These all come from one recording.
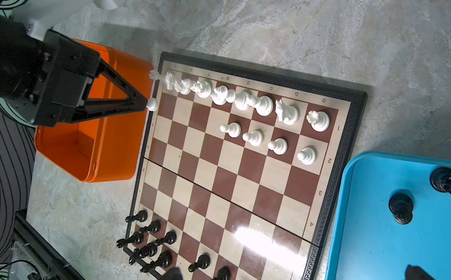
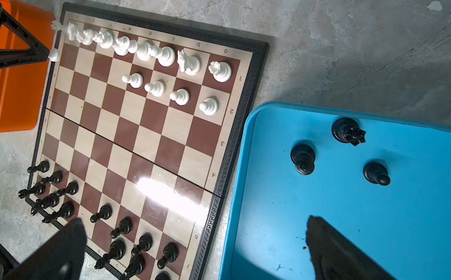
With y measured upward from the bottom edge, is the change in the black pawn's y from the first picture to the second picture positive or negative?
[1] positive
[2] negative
1
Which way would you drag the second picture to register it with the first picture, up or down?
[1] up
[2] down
2
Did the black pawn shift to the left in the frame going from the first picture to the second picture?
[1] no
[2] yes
2
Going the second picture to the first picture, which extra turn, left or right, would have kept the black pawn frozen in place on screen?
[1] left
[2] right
2
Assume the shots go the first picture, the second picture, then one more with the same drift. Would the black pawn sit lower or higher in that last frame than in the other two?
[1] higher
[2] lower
1
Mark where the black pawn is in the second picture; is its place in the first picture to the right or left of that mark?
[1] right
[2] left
1
